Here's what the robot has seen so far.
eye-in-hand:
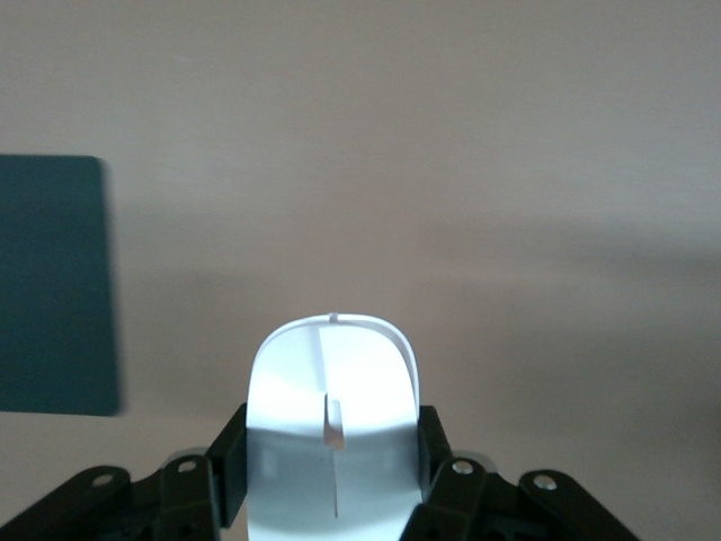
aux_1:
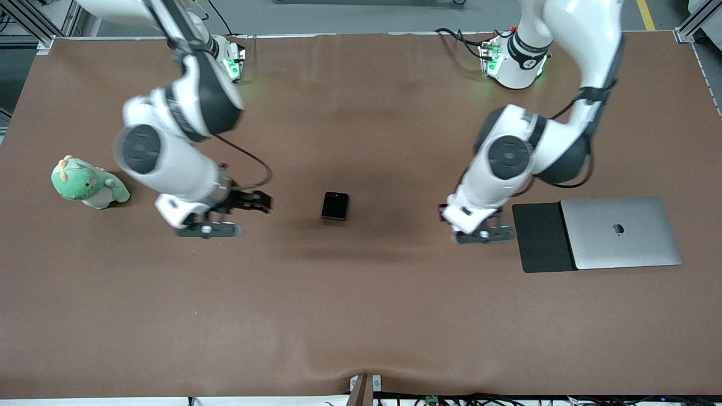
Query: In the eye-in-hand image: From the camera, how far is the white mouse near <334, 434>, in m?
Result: 0.132 m.
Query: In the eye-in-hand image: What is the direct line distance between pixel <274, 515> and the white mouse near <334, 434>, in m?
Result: 0.031 m.
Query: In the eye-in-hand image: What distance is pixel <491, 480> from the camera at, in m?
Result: 0.117 m.
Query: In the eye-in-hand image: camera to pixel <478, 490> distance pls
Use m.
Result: 0.105 m.
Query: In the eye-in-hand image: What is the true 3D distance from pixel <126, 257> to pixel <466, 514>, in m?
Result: 0.320 m.
